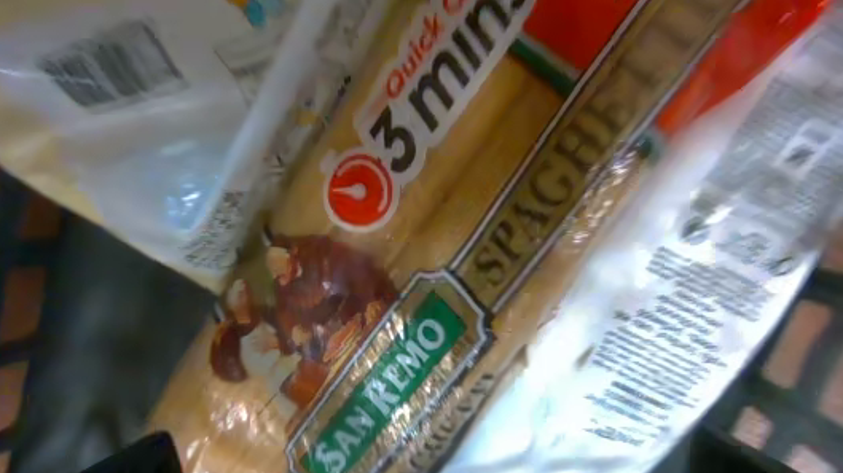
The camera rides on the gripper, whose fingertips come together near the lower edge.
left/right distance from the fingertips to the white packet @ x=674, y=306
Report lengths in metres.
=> From here, 0.066 metres to the right.
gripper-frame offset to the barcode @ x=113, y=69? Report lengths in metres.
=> It's 0.074 metres to the left, 0.063 metres up and 0.057 metres forward.
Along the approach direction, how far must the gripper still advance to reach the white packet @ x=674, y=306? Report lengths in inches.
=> About 2.1 inches.
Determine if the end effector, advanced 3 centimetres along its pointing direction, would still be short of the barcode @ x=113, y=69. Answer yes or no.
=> yes
